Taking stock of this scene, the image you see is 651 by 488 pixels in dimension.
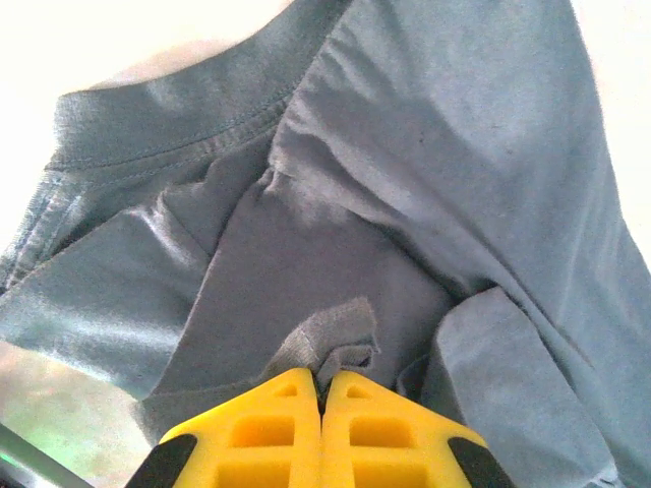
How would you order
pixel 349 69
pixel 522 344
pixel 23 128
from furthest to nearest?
pixel 522 344, pixel 349 69, pixel 23 128

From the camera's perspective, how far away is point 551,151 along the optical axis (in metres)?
0.207

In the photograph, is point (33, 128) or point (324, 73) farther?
point (324, 73)

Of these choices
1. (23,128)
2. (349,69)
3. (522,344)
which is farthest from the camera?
(522,344)

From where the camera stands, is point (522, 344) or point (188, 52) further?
point (522, 344)

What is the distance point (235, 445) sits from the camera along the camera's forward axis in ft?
0.221

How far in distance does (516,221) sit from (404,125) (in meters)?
0.083

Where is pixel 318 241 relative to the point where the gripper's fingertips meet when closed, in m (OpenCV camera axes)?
(-0.001, -0.037, 0.077)

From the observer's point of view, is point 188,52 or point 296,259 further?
point 296,259

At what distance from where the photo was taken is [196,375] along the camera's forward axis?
0.156 m

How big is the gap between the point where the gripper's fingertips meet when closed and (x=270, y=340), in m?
0.073

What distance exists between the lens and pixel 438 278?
189 mm

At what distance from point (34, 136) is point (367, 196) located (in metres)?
0.124

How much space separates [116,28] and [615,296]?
1.026ft

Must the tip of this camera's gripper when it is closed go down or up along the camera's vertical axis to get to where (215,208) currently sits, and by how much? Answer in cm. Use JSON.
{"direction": "up", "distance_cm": 4.9}

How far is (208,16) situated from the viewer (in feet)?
0.465

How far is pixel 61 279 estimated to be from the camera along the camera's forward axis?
0.449 ft

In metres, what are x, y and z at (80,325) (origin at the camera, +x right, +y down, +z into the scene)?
(-0.086, 0.028, 0.144)

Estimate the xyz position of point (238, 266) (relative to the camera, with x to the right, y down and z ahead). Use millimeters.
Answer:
(-32, 8, 161)

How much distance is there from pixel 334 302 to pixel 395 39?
4.36 inches

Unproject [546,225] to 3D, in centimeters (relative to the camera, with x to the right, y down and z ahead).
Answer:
(12.4, -1.2, 21.6)

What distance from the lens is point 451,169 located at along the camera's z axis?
0.184 meters

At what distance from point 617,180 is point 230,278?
0.727 ft

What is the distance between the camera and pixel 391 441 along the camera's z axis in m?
0.073

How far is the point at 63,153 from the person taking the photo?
0.138 metres

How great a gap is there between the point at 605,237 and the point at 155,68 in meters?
0.261

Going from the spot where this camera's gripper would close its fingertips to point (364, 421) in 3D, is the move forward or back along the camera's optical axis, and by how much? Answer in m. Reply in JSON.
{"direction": "back", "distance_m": 0.022}
